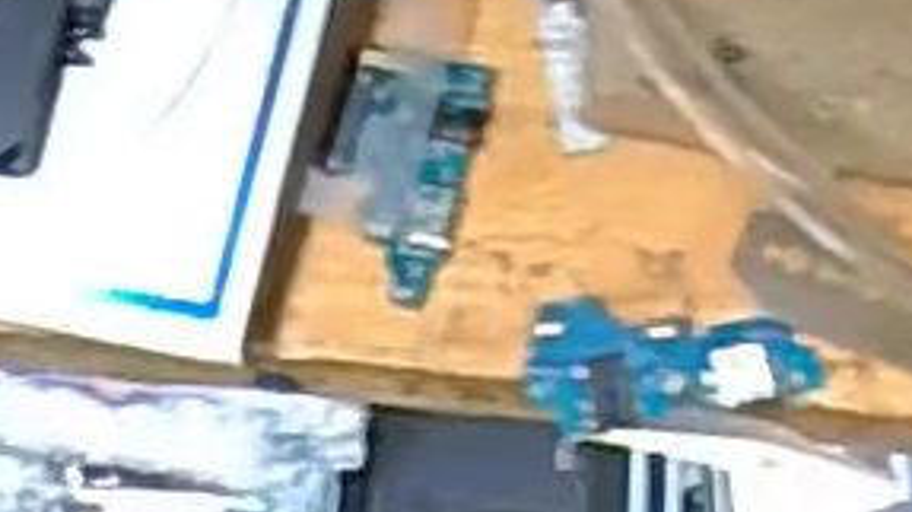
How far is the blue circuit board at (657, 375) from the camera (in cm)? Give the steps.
Opposite edges: (527, 396), (815, 347)
True size ≈ 4.5 cm
Size in pixels = √((815 - 527)² + (396 - 347)²) = 292 px
Focal length ≈ 2040 px
Depth = focal length · true size / size in pixels = 2040 · 4.5 / 292 = 31.4 cm
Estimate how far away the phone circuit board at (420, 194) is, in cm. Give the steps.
Opposite edges: (464, 60), (394, 303)
True size ≈ 4.0 cm
Size in pixels = √((464 - 394)² + (303 - 60)²) = 253 px
Depth = focal length · true size / size in pixels = 2040 · 4.0 / 253 = 32.3 cm
